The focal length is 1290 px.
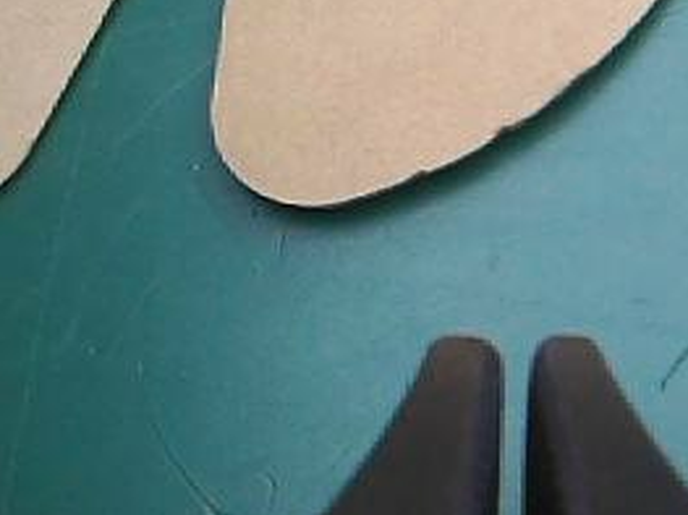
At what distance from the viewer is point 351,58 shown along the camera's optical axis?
0.233 m

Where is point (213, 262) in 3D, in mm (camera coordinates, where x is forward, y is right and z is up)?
(230, -22, -1)

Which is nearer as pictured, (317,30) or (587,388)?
(587,388)

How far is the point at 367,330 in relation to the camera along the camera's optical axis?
222mm

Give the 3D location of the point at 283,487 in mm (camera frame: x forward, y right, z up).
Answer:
(219, -9, -37)

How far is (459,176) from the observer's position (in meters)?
0.226

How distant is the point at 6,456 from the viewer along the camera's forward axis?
22.9cm

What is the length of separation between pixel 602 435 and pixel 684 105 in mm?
135

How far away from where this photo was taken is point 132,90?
24.1cm

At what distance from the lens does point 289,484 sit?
21.9cm

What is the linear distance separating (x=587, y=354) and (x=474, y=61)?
12.2 cm

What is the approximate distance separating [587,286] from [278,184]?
2.24 inches

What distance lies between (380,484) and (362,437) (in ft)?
0.412

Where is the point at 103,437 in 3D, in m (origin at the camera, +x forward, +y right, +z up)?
(0.226, -0.039, -0.029)

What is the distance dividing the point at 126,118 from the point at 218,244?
3.0cm

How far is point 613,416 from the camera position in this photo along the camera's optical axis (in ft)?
0.335

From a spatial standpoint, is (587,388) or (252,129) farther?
(252,129)

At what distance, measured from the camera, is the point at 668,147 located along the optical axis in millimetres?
220

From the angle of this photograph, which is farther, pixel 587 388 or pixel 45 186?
pixel 45 186

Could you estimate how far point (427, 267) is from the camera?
223 millimetres
